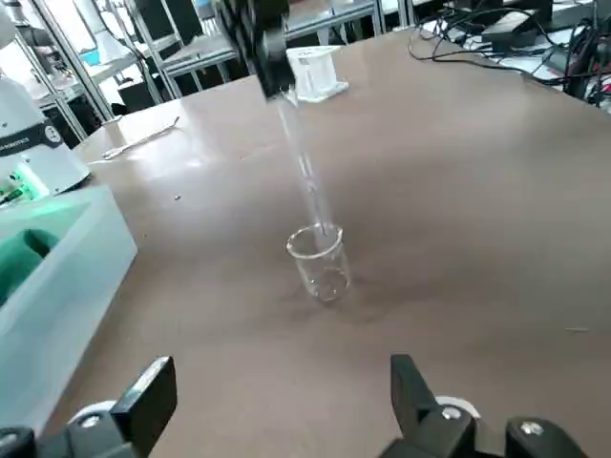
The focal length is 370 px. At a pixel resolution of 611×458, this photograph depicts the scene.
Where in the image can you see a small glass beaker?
(321, 261)

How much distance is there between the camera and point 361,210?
451 mm

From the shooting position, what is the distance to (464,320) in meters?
0.288

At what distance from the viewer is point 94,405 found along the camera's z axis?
1.051ft

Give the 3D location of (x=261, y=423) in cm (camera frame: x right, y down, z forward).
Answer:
(-3.3, 13.9, 26.6)

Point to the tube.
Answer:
(301, 161)

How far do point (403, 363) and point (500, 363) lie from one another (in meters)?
0.163

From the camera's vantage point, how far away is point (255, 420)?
26.9 centimetres

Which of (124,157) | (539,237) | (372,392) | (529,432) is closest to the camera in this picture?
(529,432)

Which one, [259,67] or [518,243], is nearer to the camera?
[259,67]

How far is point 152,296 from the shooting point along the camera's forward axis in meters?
0.425

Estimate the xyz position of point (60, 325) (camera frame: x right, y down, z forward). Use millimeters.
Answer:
(-237, 92, 352)

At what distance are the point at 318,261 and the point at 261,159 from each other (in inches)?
15.03

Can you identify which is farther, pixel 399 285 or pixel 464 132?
pixel 464 132

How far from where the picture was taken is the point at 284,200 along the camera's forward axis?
522 millimetres

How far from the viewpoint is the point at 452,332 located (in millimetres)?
282

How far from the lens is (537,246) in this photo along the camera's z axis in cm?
32.7

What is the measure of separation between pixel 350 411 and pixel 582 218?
10.91 inches

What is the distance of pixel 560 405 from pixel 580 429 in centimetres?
1.5
